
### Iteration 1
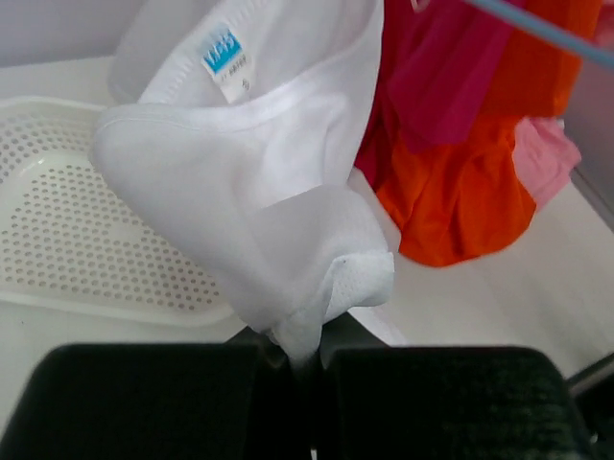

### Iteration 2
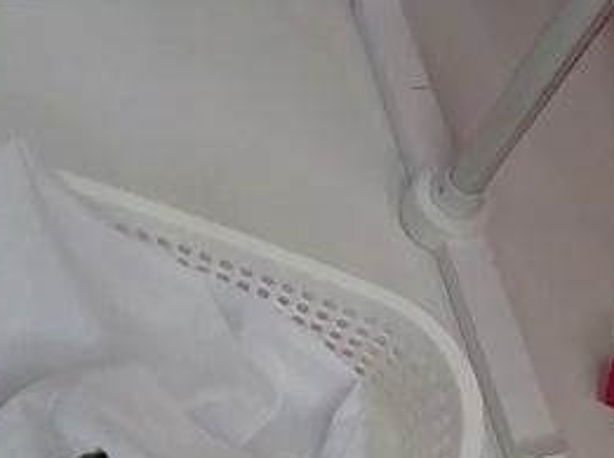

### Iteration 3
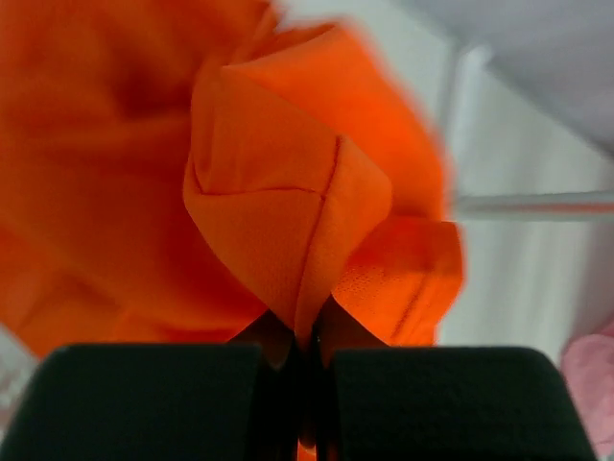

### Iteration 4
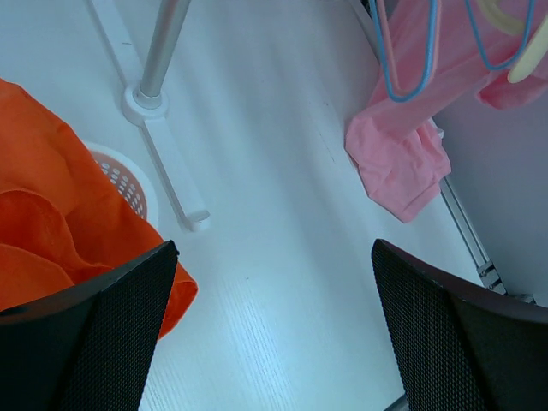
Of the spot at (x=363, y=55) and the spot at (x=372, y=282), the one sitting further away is the spot at (x=363, y=55).
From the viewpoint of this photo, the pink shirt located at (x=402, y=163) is six hundred twenty-four millimetres away.
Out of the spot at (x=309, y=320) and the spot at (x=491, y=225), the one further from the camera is the spot at (x=491, y=225).
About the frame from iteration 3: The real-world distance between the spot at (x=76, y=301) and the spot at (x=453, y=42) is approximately four hundred fifty millimetres.
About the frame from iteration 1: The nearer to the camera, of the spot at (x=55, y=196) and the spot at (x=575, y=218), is the spot at (x=55, y=196).
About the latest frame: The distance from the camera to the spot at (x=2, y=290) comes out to two hundred thirty-two millimetres.
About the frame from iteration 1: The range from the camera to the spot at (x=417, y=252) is five hundred thirteen millimetres.
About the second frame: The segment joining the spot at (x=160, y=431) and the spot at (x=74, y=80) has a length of two hundred eighty-two millimetres.
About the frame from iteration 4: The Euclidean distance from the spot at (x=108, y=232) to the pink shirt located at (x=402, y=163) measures five hundred nine millimetres.
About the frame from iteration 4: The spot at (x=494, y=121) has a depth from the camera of six hundred thirty millimetres.
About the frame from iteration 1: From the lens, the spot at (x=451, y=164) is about five hundred thirty-five millimetres away.
